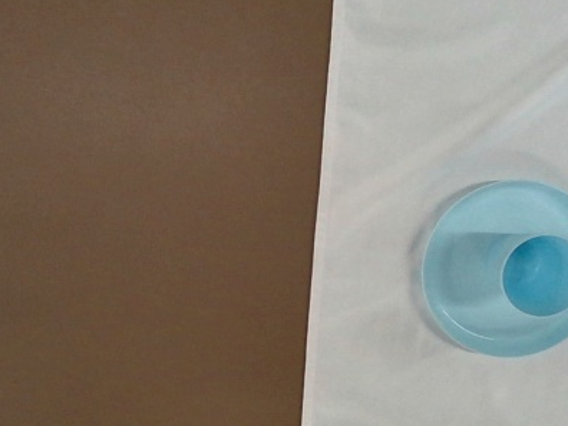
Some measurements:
The surface at 224,162 lies at roughly 59 centimeters from the camera.
Judging by eye, the surface at 192,228 is 59 centimeters from the camera.
The distance separating the surface at 363,294 and the surface at 192,228 is roughly 19 centimeters.
The surface at 425,251 has a depth from the camera of 57 centimeters.
The depth of the surface at 317,287 is 59 centimeters.
